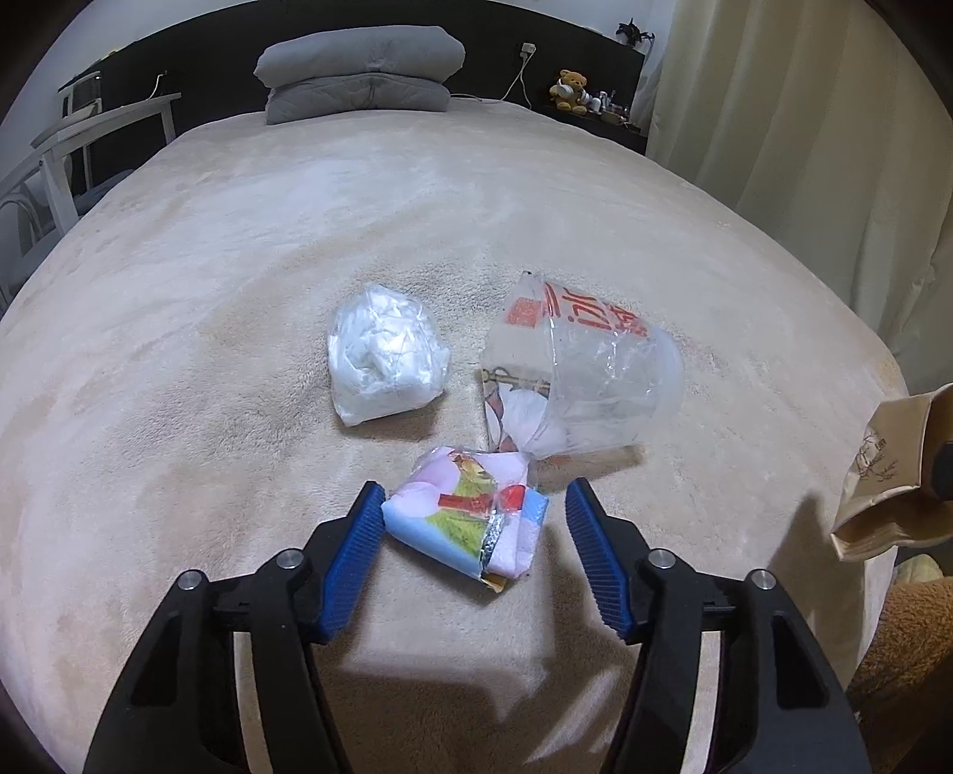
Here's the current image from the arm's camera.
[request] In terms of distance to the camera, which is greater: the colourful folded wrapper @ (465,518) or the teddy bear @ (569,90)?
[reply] The teddy bear, by depth.
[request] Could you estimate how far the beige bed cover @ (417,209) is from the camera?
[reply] It's 0.286 m away.
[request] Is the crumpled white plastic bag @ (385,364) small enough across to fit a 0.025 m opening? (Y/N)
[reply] N
